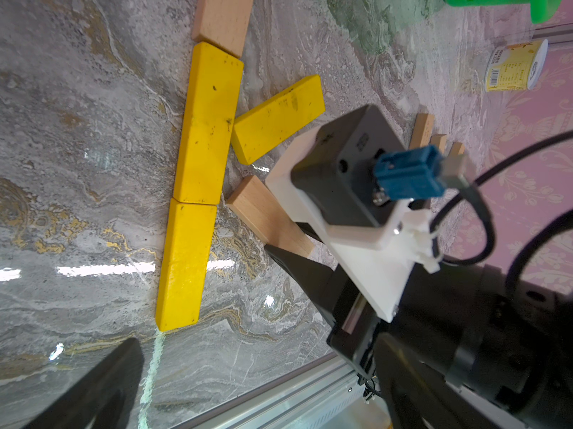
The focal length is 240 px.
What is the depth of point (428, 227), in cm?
9.2
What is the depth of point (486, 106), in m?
0.517
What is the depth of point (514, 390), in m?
0.098
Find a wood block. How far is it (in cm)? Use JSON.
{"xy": [221, 21], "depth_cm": 14.2}
